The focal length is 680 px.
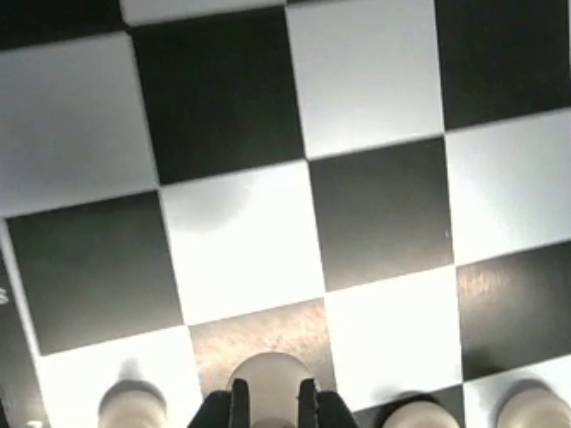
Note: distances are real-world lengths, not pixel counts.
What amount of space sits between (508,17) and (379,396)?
0.300ft

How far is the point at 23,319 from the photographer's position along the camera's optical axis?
13.9cm

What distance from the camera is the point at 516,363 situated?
16.9 cm

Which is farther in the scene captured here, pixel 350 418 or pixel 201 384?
pixel 201 384

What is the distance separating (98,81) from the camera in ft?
0.422

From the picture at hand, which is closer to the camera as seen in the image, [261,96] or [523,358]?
[261,96]

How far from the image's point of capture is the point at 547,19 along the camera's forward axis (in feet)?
0.479

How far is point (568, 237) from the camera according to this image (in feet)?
0.532

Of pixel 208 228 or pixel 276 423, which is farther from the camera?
pixel 208 228

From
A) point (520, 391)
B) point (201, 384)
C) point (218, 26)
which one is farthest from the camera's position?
point (520, 391)

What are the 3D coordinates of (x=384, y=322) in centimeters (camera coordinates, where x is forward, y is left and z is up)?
(15.7, -2.3, -2.5)

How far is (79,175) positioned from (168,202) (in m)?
0.019

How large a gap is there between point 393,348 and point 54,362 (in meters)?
0.077

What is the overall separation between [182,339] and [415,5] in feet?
0.285

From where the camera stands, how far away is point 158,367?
14.8 centimetres

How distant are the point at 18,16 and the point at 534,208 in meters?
0.119

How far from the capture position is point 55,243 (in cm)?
13.6

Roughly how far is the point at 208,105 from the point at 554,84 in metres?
0.078

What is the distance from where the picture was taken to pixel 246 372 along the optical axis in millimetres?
106

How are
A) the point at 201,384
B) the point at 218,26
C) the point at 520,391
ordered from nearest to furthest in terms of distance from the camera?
1. the point at 218,26
2. the point at 201,384
3. the point at 520,391

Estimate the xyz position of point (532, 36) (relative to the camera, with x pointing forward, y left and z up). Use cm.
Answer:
(14.6, -5.4, 3.9)

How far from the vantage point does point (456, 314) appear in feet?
0.529

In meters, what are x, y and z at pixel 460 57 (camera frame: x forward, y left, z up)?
(0.144, -0.037, 0.034)
